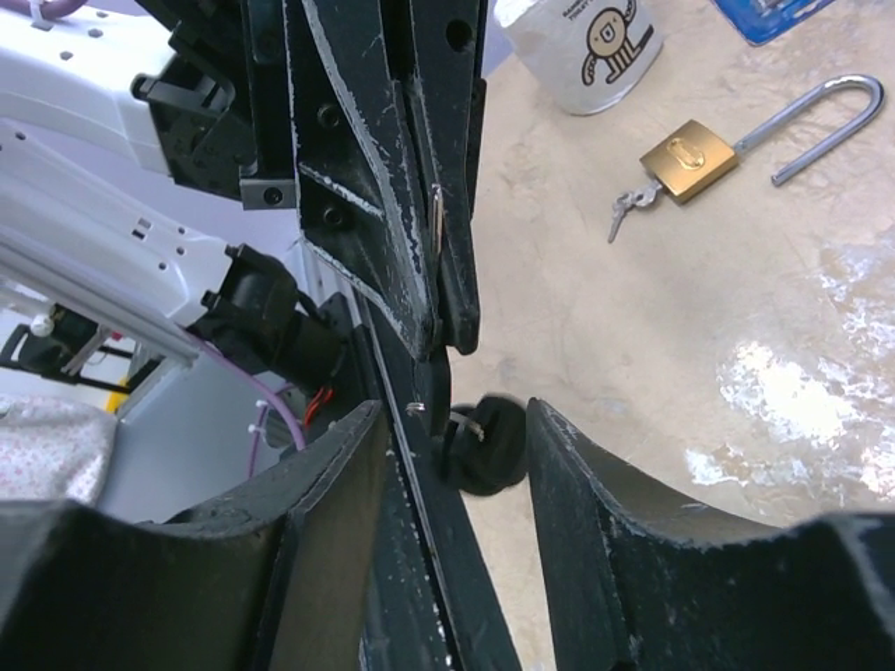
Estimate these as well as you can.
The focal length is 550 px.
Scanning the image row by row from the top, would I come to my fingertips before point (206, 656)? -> yes
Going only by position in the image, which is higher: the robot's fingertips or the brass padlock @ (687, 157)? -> the brass padlock @ (687, 157)
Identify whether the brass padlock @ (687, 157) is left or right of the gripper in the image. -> right
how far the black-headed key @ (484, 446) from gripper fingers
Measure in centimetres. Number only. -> 2.1
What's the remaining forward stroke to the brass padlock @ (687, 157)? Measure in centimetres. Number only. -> 26.3
